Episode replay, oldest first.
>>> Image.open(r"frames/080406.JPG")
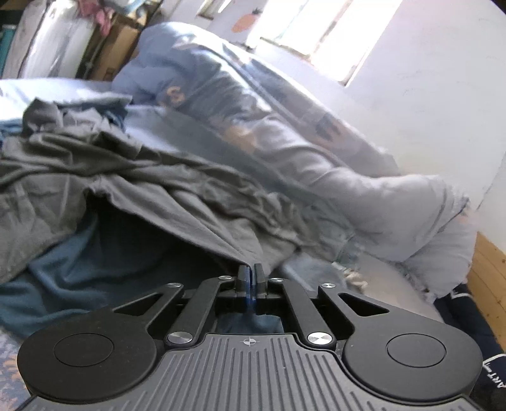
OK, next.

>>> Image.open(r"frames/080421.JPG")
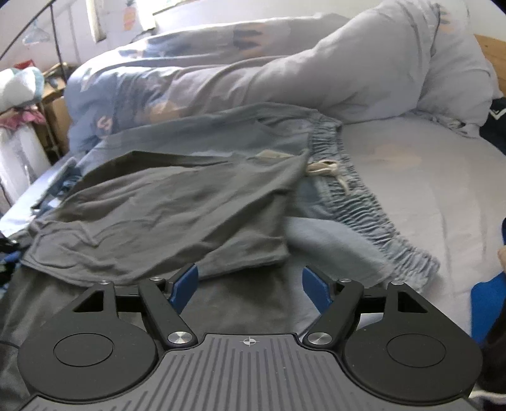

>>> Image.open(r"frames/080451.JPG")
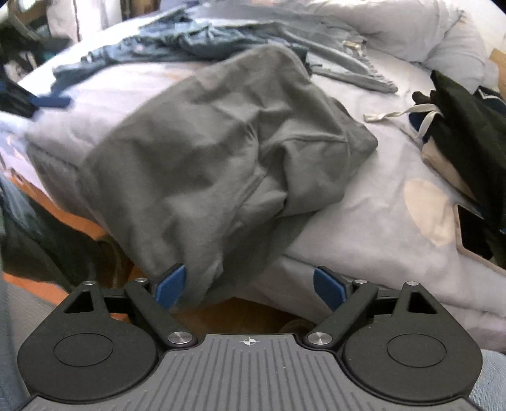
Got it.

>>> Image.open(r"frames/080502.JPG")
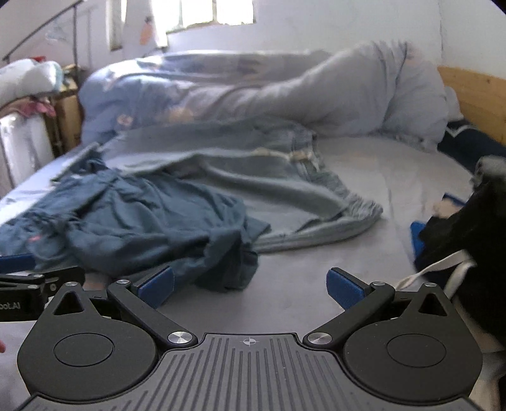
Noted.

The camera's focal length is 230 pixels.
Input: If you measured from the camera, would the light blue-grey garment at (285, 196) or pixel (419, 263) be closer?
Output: Pixel (419, 263)
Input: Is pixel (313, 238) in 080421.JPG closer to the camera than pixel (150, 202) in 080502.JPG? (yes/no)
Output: Yes
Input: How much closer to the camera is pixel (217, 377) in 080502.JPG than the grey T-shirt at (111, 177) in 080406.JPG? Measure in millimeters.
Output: 177 mm
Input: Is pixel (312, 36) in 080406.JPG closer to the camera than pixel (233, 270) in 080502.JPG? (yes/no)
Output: No
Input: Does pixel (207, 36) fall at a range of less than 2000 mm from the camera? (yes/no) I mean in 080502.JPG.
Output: Yes
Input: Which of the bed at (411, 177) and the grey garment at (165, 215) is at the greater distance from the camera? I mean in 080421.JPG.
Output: The bed
